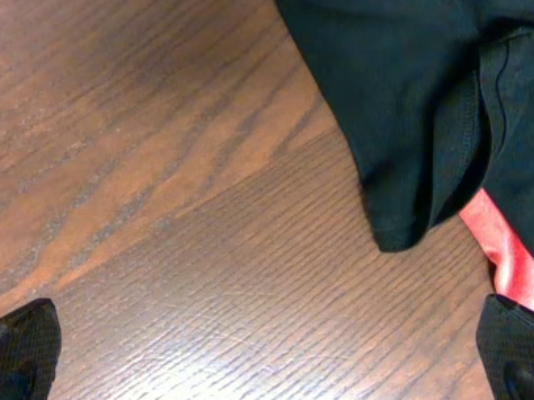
I can touch the black garment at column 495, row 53 with my fingertips by moving 127 millimetres right, 36 millimetres up and 172 millimetres forward.
